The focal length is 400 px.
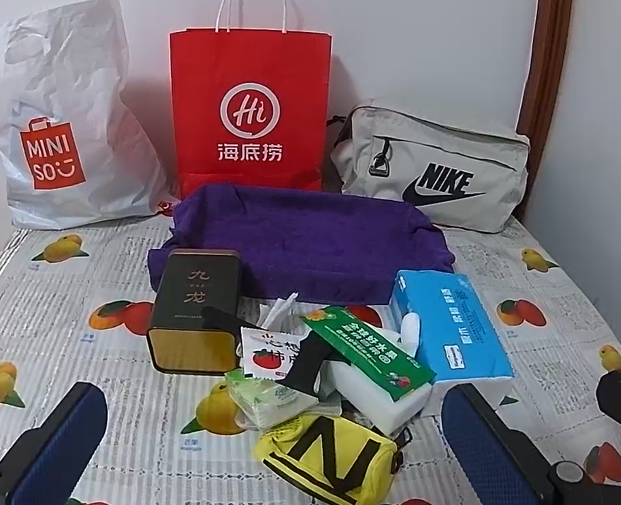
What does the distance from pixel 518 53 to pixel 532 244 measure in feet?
1.346

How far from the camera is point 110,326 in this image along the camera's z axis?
1.270ft

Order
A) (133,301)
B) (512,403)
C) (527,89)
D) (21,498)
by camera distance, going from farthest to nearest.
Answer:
(527,89) > (133,301) > (512,403) > (21,498)

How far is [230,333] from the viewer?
1.077 feet

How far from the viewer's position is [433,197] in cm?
62.3

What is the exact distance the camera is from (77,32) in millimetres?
366

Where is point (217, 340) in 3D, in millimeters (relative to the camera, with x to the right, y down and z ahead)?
(-80, 76, 332)

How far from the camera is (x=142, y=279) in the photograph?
45.8 cm

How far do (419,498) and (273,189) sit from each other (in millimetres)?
470

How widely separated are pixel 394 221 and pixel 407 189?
0.058m

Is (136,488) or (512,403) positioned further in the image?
(512,403)

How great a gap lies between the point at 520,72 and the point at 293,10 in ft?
1.642

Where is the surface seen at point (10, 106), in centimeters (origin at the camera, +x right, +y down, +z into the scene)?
(-38.1, -19.7, 38.5)

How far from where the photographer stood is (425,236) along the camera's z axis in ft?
1.796

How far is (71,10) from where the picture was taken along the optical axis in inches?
13.52

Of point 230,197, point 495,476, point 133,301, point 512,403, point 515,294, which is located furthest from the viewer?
point 230,197

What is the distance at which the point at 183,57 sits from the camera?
492 mm

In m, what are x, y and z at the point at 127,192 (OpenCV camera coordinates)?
(-0.258, -0.088, 0.524)

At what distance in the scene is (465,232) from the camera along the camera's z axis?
64.7 cm

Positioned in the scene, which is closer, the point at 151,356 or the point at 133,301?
the point at 151,356

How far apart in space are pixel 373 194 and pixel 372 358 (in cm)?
36.2

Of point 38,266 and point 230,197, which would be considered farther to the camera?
point 230,197

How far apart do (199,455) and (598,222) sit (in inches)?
30.78
